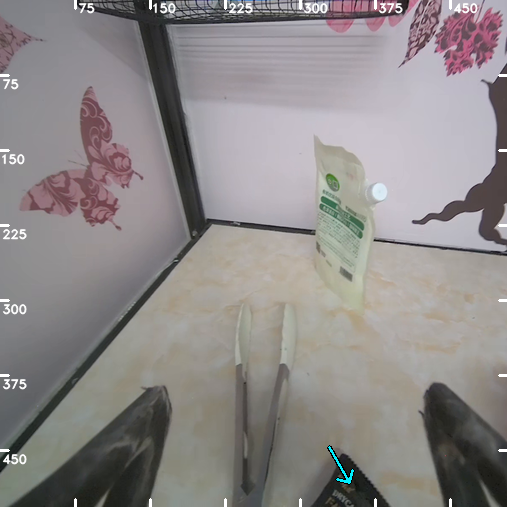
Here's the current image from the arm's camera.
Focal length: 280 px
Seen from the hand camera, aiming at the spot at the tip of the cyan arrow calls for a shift down.
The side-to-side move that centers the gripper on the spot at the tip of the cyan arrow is 5 centimeters right.
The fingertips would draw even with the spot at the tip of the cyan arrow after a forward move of 6 centimeters.
